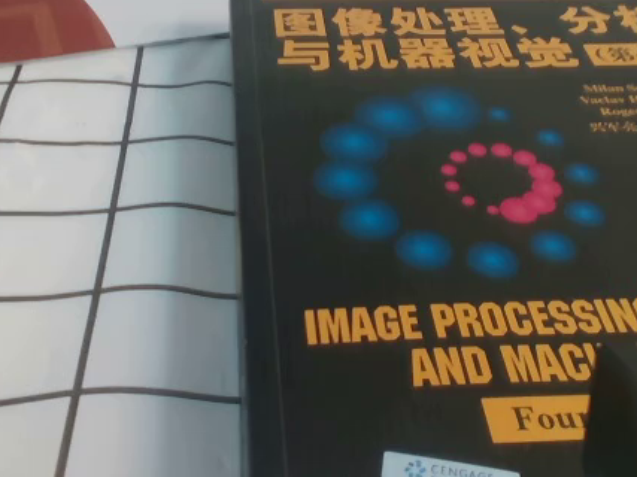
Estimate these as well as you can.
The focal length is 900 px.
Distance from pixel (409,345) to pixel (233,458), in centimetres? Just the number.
6
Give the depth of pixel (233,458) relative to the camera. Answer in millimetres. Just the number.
240
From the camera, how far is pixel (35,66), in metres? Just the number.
0.37
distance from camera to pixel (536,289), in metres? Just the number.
0.25
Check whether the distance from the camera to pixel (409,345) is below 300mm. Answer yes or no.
yes
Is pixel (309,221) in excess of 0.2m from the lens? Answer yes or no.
yes
